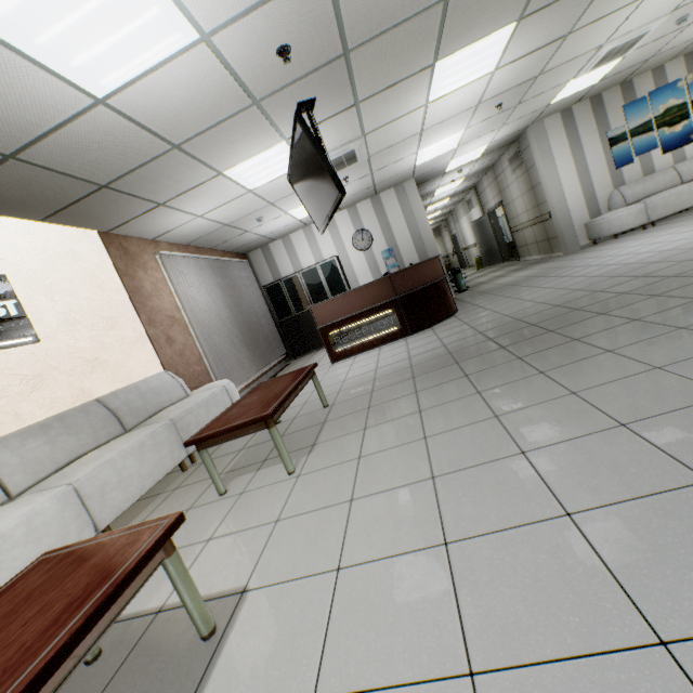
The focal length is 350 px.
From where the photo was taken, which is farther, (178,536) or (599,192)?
(599,192)

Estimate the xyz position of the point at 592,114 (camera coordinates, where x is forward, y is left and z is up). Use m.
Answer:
(8.21, -5.84, 5.50)

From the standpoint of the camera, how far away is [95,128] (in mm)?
3039

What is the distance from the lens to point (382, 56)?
3633 mm

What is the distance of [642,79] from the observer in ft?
26.1

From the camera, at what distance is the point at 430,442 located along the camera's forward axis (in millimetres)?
2359

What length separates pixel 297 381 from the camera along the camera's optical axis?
3.38 metres

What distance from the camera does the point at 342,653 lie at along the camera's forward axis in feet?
3.92

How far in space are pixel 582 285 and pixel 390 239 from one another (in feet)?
17.2

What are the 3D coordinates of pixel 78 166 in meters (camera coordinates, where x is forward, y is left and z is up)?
(3.44, 2.66, 1.79)

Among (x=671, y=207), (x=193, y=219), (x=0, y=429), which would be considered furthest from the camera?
(x=671, y=207)

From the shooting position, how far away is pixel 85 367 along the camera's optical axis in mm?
4059

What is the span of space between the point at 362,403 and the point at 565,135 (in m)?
8.95

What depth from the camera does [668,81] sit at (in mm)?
7906

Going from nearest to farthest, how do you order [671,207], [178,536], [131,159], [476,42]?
[178,536] < [131,159] < [476,42] < [671,207]

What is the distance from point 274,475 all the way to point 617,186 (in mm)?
10379

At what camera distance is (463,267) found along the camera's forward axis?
2000cm

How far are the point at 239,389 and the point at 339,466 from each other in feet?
15.8

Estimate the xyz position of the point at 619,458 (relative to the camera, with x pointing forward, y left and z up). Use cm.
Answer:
(156, -123, -50)

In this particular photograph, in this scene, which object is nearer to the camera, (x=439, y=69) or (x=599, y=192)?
(x=439, y=69)

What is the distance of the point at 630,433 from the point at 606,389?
1.76 feet

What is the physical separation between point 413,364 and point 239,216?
4.55 m

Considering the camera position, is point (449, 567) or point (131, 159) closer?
point (449, 567)
